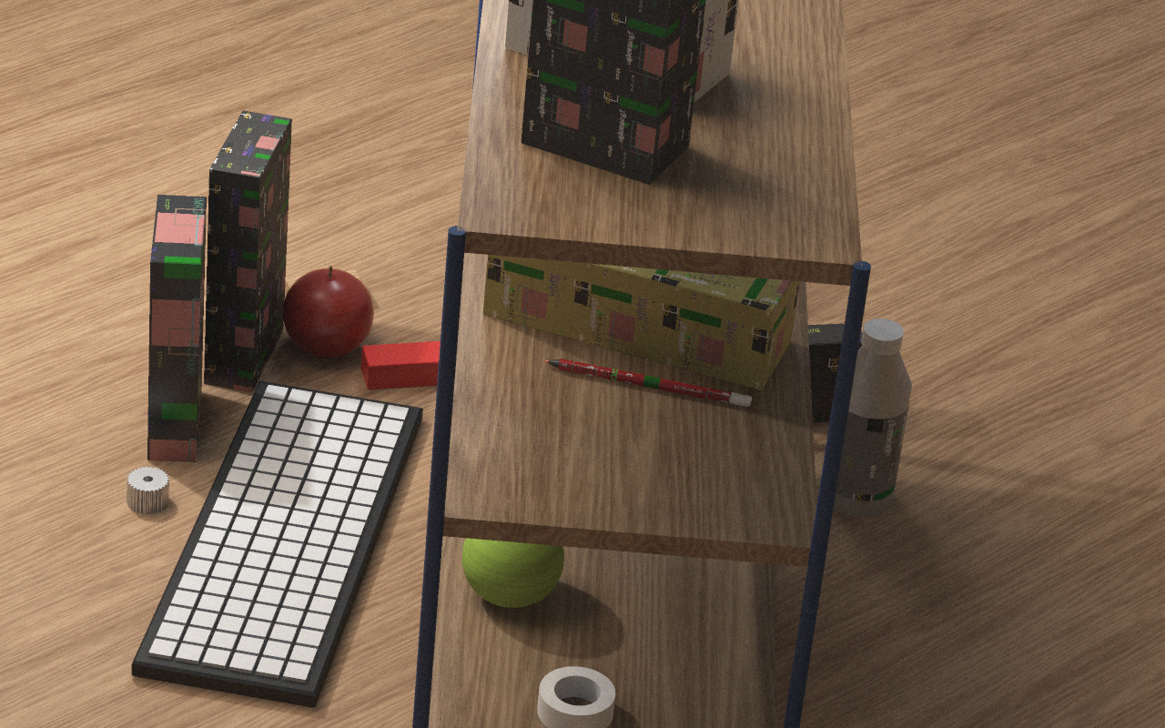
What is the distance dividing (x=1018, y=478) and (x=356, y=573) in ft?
1.771

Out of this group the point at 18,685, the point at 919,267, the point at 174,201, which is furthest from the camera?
the point at 919,267

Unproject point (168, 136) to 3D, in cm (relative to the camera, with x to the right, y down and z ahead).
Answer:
(-35.9, -19.7, 295.6)

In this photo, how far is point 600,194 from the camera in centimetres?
208.1

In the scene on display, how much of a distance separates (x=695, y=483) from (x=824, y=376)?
0.467 metres

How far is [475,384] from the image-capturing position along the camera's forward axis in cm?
227.7

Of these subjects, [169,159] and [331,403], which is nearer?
[331,403]

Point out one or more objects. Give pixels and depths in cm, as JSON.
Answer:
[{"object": "block", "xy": [400, 365], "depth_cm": 265.5}, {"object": "box", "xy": [176, 328], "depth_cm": 249.5}]

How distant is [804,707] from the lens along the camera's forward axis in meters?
2.384

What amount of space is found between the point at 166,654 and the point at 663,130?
21.57 inches

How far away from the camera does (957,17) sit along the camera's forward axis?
3.263m

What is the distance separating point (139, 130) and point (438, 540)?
91.3cm

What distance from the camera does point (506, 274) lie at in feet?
7.622

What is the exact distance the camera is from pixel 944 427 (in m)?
2.686

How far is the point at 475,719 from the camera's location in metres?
2.321

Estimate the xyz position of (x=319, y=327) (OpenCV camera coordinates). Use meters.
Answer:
(-0.205, -0.029, 2.655)

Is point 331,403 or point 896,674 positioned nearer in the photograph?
point 896,674

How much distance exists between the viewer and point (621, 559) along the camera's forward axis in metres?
2.484
